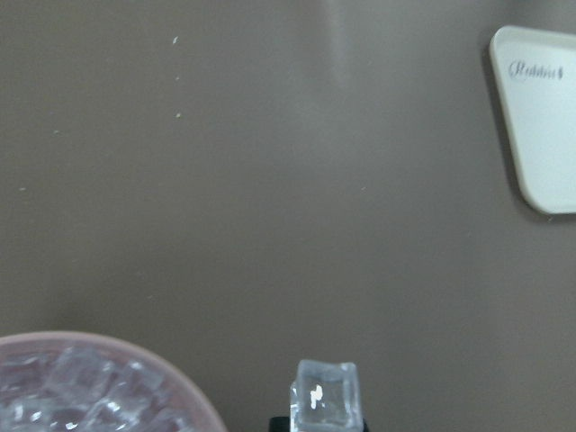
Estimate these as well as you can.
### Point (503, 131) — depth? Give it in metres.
0.470 metres

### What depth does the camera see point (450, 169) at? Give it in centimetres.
43.3 centimetres

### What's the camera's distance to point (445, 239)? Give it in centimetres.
40.9 centimetres

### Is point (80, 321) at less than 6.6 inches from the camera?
nope

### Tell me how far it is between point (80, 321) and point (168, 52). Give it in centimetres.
23.3 centimetres

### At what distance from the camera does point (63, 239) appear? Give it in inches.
11.9 inches

